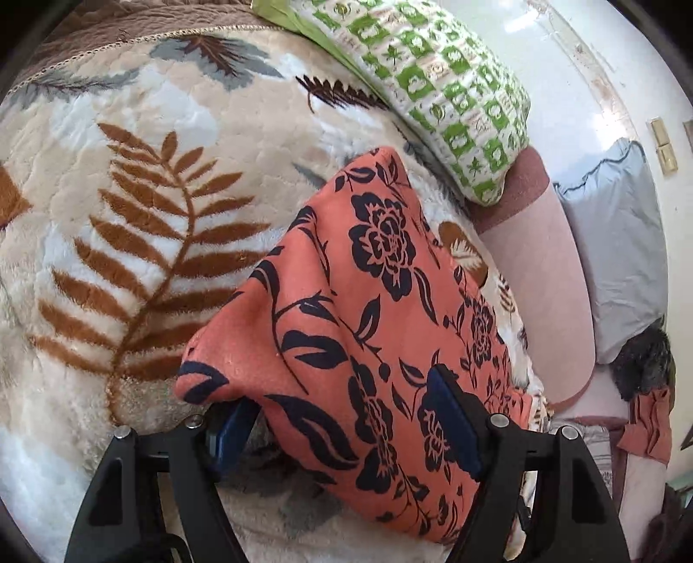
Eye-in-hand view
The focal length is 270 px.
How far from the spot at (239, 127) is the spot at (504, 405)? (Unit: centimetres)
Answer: 43.6 cm
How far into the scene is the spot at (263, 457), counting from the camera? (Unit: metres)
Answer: 0.114 m
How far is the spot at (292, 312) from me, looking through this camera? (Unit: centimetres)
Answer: 10.4 cm
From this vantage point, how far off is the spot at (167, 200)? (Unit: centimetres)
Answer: 11.1 cm
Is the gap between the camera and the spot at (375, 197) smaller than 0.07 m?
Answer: No
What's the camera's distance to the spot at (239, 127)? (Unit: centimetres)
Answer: 15.5 cm
